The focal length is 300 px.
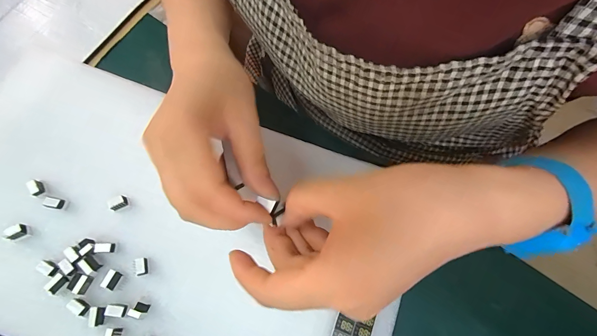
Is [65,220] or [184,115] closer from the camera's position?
[184,115]

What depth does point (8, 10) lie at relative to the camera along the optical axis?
32.7 centimetres

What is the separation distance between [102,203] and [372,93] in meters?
0.221

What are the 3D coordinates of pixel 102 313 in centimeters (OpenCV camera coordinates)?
(-13.2, 9.8, 20.5)

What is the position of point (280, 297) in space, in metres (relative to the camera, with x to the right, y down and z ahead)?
(-0.008, 0.061, 0.142)

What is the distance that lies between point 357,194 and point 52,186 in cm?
24.6

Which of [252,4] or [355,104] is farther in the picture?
[252,4]

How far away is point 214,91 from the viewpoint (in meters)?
0.180

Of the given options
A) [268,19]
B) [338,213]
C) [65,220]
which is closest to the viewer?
[338,213]

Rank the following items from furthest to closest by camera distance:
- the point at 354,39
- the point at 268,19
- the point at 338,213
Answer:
the point at 268,19 → the point at 354,39 → the point at 338,213

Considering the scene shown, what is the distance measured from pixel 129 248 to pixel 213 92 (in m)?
0.140

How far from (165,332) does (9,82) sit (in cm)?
27.4

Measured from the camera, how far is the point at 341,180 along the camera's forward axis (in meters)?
0.160

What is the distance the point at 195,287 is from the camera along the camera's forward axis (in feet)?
0.735

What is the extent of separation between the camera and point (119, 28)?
0.317m

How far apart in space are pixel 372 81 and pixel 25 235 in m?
0.271

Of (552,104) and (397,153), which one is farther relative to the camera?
(397,153)

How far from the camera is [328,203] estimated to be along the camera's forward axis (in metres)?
0.158

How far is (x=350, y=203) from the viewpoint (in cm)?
15.1

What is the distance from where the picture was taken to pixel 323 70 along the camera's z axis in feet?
0.599

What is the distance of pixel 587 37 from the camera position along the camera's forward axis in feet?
0.424

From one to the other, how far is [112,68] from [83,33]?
45mm

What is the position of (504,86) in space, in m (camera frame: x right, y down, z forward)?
(0.110, -0.043, 0.163)
